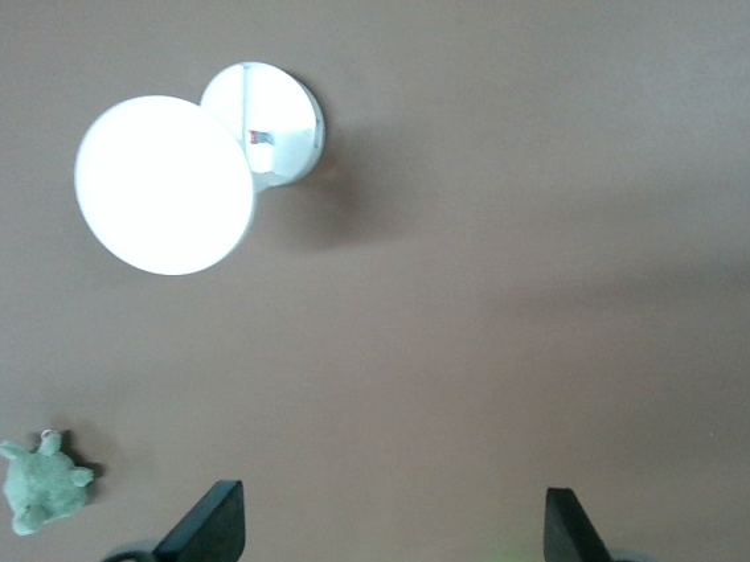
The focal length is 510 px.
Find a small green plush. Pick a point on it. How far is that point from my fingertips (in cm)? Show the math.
Where the fingertips would meet: at (395, 516), depth ≈ 16.4 cm
Small green plush: at (42, 481), depth ≈ 63.0 cm
Ahead = object depth - fingertip depth = 63.0 - 16.4 = 46.6 cm
Right of the fingertips ≈ -46.6 cm
Down from the fingertips ≈ 13.5 cm
Total distance = √(ahead² + right² + down²) = √(46.6² + (-46.6)² + 13.5²) = 67.3 cm
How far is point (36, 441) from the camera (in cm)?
65.9
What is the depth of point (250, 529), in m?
0.688
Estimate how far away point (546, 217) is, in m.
0.560
